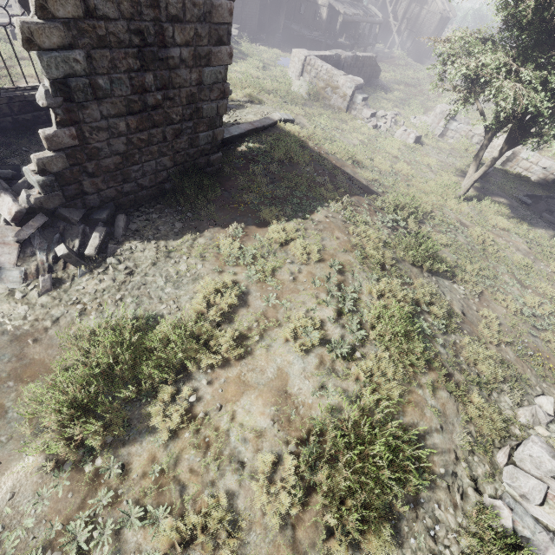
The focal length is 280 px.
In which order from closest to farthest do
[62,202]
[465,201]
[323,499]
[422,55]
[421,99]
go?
[323,499] → [62,202] → [465,201] → [421,99] → [422,55]

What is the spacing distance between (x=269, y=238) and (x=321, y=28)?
129ft

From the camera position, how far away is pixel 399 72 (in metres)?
34.8

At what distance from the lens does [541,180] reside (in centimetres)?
1820

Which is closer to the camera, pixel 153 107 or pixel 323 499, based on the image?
pixel 323 499

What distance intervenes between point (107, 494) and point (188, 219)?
6333 mm

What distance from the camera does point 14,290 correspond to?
5.57 m

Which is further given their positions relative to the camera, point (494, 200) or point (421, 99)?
point (421, 99)

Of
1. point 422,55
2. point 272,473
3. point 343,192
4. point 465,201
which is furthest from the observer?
point 422,55

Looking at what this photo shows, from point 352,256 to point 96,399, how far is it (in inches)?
232

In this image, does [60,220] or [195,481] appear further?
[60,220]

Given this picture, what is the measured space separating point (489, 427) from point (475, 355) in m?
1.59

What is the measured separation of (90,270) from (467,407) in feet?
26.7

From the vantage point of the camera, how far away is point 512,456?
4.76 metres

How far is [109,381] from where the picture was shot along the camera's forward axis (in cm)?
466

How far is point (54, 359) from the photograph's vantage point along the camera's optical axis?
486 cm

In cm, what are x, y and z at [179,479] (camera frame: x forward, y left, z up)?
(403, 142, -294)

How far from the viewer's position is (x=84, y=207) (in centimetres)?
689

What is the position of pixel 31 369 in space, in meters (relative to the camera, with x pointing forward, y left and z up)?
(4.68, 4.15, -1.56)

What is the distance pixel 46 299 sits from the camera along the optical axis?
5.58 m

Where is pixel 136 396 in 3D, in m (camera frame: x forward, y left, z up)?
(4.74, 2.41, -2.04)

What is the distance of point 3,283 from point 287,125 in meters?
11.5

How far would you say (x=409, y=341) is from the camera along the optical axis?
5.12 meters
